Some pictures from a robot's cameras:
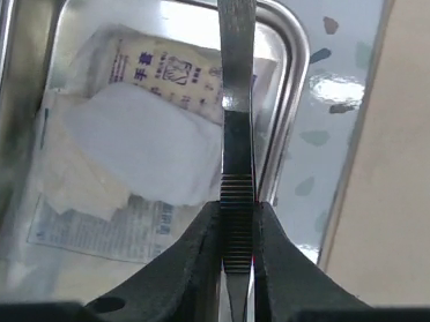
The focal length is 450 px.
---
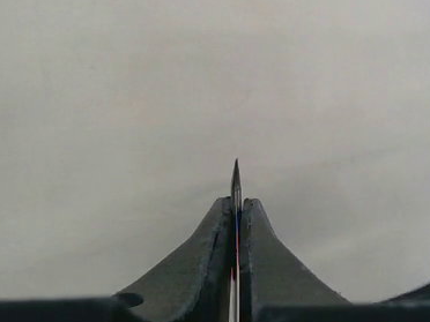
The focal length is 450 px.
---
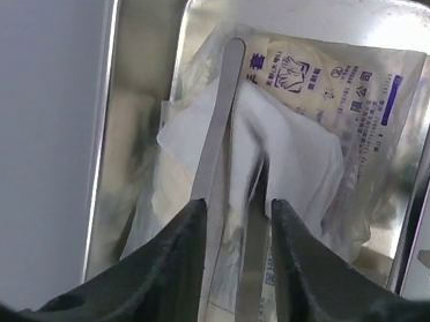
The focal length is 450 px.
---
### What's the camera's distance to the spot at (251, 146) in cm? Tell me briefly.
Around 17.4 cm.

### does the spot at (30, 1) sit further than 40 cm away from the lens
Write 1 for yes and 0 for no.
0

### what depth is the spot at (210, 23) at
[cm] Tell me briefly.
23.4 cm or so.

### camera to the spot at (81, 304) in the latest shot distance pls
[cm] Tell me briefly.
Looks like 7.3 cm.

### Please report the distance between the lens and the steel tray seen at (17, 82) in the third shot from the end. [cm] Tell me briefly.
Roughly 26.3 cm from the viewpoint.

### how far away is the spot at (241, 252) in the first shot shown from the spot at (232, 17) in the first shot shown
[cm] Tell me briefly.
Around 6.6 cm.

